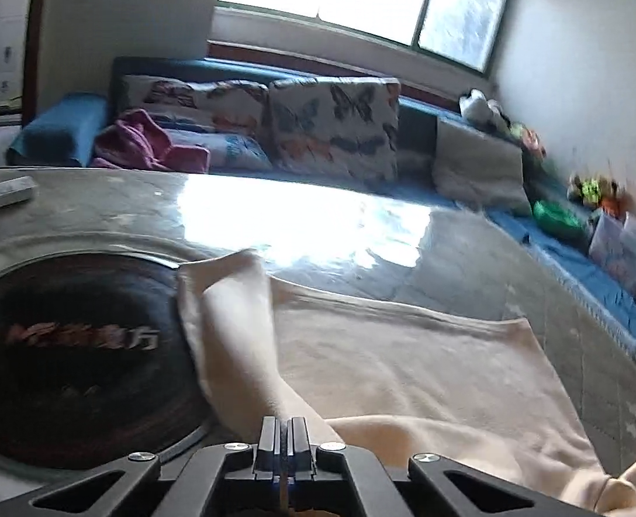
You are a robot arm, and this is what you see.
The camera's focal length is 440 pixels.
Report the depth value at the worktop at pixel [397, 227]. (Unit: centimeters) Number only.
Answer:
58.3
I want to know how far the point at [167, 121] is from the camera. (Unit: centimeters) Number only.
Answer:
160.8
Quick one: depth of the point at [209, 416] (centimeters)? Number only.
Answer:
24.6
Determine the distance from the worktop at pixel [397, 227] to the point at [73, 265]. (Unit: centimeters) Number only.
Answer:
40.4
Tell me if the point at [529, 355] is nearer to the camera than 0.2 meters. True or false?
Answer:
False
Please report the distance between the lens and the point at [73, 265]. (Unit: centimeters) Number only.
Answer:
33.8
